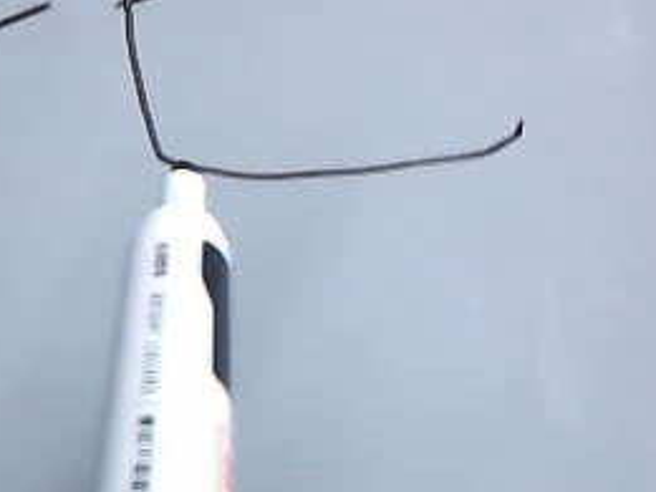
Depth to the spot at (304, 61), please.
Around 335 mm
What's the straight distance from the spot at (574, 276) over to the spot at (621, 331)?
Around 25 mm
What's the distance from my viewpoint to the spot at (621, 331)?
Around 365 mm
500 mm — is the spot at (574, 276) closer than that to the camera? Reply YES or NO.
YES
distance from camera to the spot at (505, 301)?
Around 365 mm
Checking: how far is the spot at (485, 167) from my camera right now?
Around 344 mm
